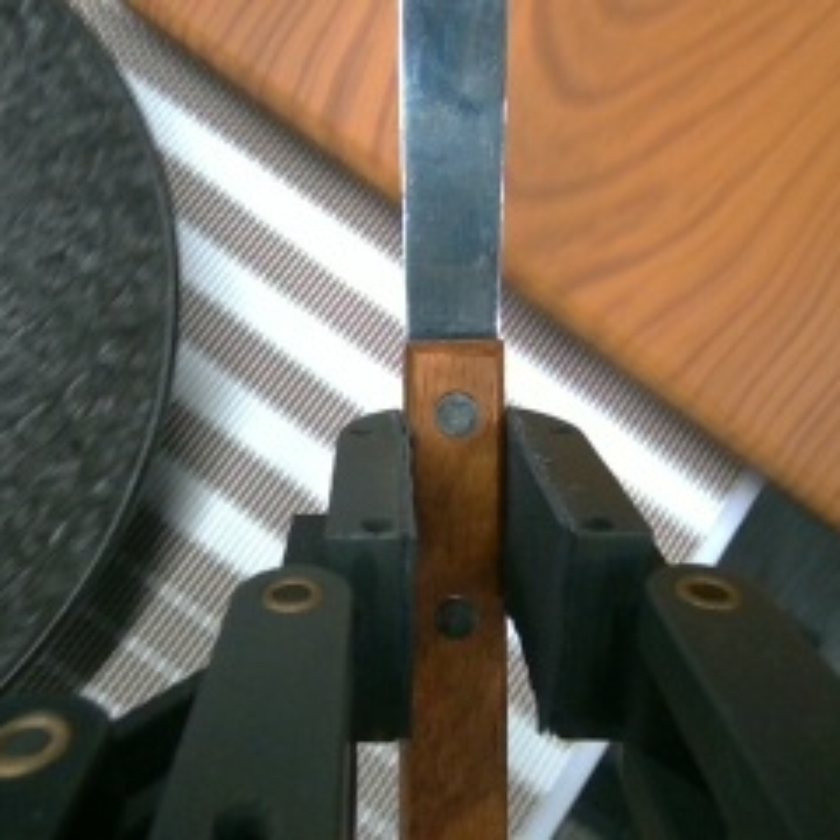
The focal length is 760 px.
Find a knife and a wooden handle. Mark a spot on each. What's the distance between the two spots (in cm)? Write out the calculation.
Knife: pixel (449, 47), depth ≈ 8.5 cm
Wooden handle: pixel (456, 369), depth ≈ 9.1 cm
Offset across the image ≈ 3.6 cm
Depth offset = 9.1 - 8.5 = 0.6 cm
Total distance = √(offset across the image² + depth offset²) = √(3.6² + 0.6²) = 3.6 cm
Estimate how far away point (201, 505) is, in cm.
16.2
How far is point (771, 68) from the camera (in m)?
0.193
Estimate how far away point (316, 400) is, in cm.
16.9
